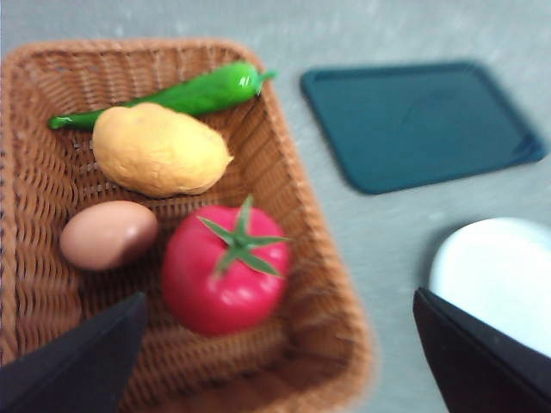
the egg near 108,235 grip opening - 42 mm
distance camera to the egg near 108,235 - 250 mm
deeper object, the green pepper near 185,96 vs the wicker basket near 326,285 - the green pepper
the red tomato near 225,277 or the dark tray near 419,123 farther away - the dark tray
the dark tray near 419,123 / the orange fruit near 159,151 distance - 299 mm
